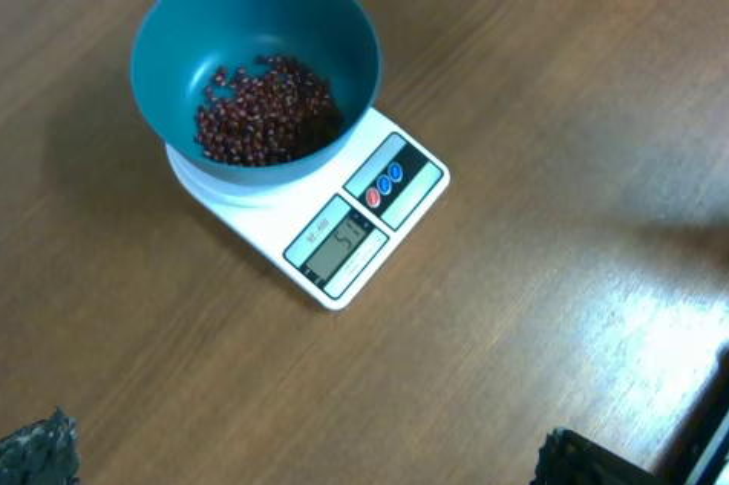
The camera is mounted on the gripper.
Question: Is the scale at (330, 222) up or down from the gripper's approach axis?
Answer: down

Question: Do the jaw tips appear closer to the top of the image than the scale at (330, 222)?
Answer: no

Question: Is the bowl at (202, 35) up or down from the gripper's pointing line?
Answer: up

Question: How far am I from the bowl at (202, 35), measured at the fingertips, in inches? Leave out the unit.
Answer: 14.6

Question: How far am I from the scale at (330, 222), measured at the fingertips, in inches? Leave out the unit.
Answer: 12.0

